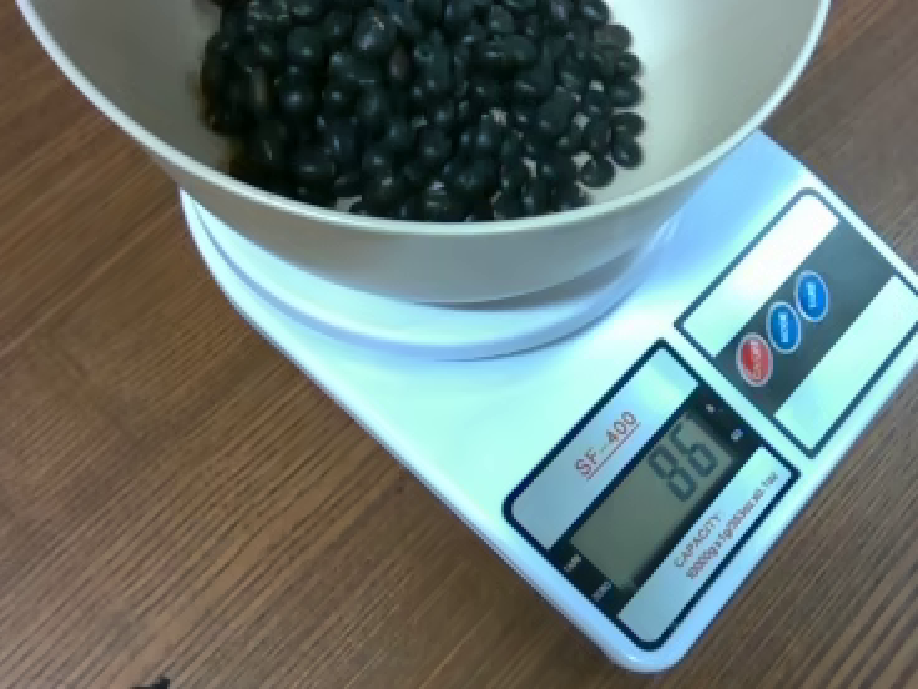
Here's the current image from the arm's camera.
The longest side of the display at pixel 659,498 is approximately 49 mm.
Edge to edge, the display at pixel 659,498 spans 20 mm.
